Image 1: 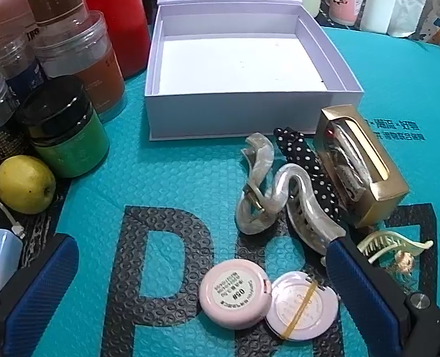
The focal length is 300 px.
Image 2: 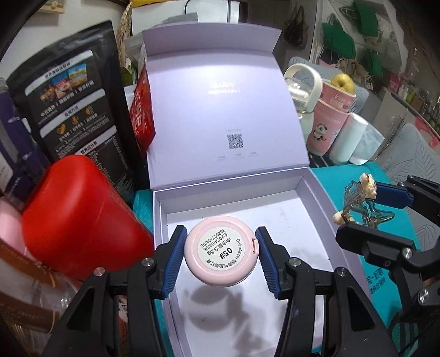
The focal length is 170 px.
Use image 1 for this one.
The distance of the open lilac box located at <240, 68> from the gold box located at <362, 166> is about 0.227 m.
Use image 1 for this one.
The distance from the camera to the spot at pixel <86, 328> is 0.191 m.
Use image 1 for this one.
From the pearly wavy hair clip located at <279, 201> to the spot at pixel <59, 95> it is 0.209 m.
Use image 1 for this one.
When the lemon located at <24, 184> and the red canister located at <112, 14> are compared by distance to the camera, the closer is the lemon.
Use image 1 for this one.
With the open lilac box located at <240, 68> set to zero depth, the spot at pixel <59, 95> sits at -0.145 m.
